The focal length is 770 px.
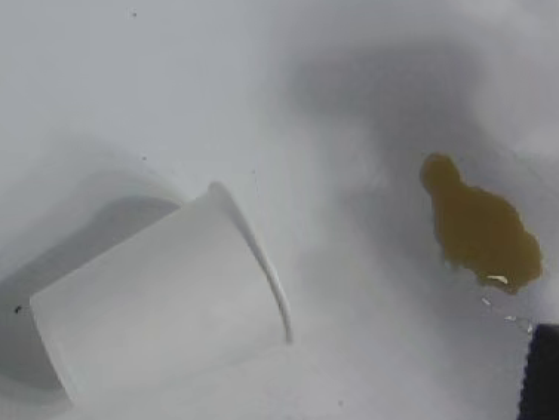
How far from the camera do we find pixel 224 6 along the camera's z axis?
346 mm

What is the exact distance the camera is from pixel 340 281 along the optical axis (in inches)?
13.60

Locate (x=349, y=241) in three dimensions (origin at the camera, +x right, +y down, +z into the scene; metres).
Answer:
(0.032, 0.014, 0.350)

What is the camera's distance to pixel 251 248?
0.25m

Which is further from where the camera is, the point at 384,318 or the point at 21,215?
the point at 384,318

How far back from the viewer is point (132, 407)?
11.98 inches

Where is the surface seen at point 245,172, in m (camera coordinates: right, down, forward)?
(-0.015, -0.016, 0.337)

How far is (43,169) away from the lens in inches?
12.10

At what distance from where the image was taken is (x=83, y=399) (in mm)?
248

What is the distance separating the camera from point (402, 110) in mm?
370

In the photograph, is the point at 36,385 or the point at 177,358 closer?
the point at 177,358

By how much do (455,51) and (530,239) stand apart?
0.10 m

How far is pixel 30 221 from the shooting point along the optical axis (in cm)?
30.2

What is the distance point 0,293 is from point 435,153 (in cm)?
20.7

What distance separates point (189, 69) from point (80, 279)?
11.5 centimetres

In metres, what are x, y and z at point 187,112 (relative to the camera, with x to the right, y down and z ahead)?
(-0.040, -0.043, 0.333)

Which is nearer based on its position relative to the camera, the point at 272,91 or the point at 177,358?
the point at 177,358

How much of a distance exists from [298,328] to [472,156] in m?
0.12

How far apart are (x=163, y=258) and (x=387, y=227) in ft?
0.45

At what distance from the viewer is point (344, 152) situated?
356mm

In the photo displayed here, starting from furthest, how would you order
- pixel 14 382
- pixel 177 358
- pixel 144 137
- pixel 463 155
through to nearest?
pixel 463 155, pixel 144 137, pixel 14 382, pixel 177 358

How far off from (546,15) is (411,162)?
114mm

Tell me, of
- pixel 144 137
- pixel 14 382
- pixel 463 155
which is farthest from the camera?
pixel 463 155
